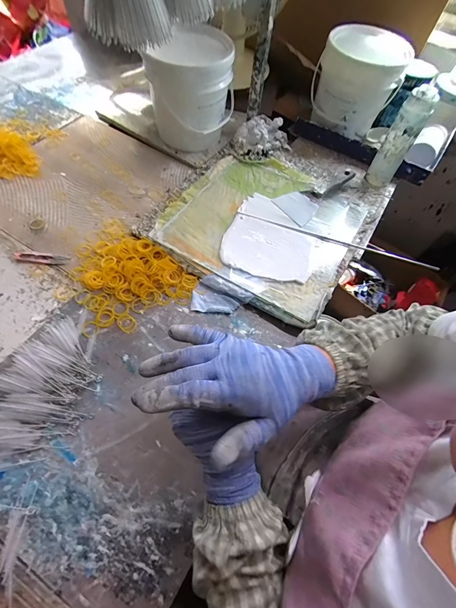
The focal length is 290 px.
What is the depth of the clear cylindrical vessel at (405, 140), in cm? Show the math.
Endpoints: (431, 83), (371, 187)
True span ≈ 27.4 cm
Span in pixels = √((431 - 371)² + (187 - 83)²) = 120 px
Distance from the camera = focal length × true span / span in pixels = 290 × 27.4 / 120 = 66.2 cm
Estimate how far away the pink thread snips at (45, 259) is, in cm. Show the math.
Endpoints: (13, 255), (68, 261)
True span ≈ 10.8 cm
Span in pixels = √((68 - 13)² + (261 - 255)²) = 55 px
Distance from the camera = focal length × true span / span in pixels = 290 × 10.8 / 55 = 56.9 cm
